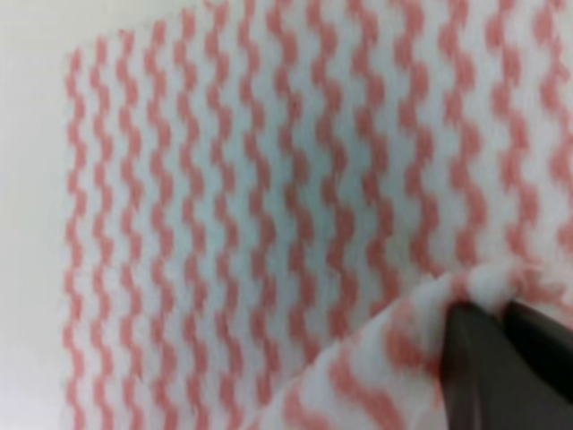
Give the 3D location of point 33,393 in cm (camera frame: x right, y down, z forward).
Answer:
(-9.3, 6.2, 20.9)

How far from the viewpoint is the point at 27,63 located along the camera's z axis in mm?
232

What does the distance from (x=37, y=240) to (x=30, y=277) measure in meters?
0.01

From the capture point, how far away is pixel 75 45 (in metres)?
0.22

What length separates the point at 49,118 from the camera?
0.22m

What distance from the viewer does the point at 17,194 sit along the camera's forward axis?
224 mm

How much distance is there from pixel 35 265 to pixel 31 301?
1.4 cm

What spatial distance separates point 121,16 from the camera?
216mm

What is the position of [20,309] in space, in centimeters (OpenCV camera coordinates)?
(-10.1, 3.0, 21.5)

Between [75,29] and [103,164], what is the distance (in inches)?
2.50

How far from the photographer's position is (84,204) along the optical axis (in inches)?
8.07

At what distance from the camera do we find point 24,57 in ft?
0.76

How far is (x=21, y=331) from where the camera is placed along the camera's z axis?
214mm

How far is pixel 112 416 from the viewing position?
190mm

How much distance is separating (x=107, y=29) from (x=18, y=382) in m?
0.14

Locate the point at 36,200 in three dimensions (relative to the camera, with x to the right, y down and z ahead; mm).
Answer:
(-96, -13, 219)

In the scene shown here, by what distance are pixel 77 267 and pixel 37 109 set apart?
0.234 feet
